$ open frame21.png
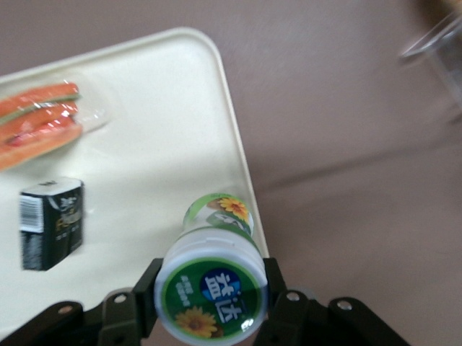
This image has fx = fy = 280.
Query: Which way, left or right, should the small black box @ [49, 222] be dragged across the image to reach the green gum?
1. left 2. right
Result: 2
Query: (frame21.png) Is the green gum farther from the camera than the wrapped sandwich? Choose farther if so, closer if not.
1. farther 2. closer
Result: 2
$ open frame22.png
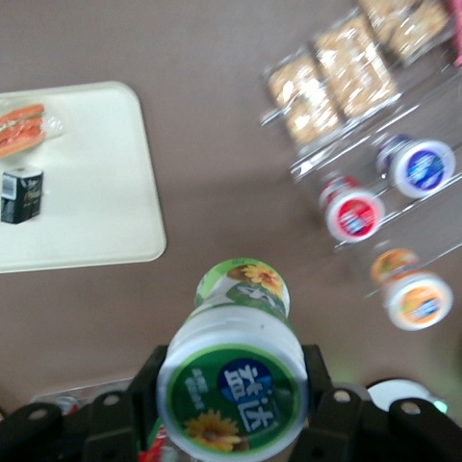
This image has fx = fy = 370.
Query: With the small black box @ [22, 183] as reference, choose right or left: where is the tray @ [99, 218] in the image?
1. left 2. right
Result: 2
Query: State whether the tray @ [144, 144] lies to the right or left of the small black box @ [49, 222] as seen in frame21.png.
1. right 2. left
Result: 1
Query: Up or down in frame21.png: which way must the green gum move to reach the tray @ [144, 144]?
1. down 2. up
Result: 2
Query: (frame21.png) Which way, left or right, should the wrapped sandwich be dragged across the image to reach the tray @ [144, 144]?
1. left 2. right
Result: 2
